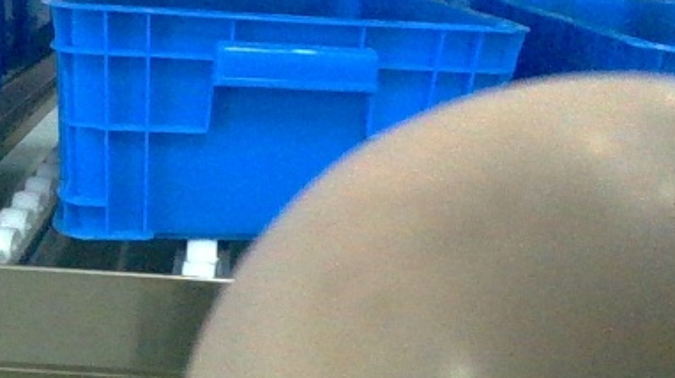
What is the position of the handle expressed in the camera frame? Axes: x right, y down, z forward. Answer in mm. (0, -92, 444)
